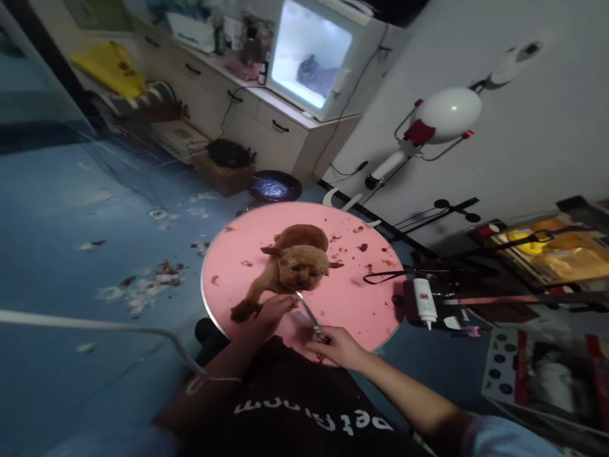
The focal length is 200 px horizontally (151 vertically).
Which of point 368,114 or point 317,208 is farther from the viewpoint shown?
point 368,114

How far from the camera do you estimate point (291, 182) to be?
1.229 meters

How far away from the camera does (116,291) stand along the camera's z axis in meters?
1.271

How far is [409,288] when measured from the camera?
0.631 meters

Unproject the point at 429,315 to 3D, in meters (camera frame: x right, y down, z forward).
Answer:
(0.352, 0.325, 0.555)

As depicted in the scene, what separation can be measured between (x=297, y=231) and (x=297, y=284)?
9.62 inches

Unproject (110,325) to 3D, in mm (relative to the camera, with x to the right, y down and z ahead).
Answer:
(-1121, 745, 1189)

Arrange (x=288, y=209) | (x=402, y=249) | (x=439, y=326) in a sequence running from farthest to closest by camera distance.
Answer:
(x=402, y=249) → (x=288, y=209) → (x=439, y=326)

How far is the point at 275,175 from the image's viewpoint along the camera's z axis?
1.290 metres

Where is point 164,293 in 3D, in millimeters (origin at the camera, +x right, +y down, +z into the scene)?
(-886, 549, 1294)

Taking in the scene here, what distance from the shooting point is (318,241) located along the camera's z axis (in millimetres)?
623

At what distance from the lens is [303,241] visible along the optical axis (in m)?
0.590

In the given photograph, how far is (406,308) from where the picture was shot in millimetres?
626

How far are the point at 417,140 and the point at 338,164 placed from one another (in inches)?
37.89

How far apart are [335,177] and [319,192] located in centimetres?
23.8

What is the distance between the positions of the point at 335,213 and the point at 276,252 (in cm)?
45.3

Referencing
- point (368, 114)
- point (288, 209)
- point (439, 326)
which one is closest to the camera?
point (439, 326)

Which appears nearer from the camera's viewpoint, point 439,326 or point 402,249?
point 439,326

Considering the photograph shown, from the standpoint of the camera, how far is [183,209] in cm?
157.2

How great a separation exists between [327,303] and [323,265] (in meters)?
0.270

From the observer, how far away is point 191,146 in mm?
1495

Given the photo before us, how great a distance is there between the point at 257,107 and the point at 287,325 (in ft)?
4.541
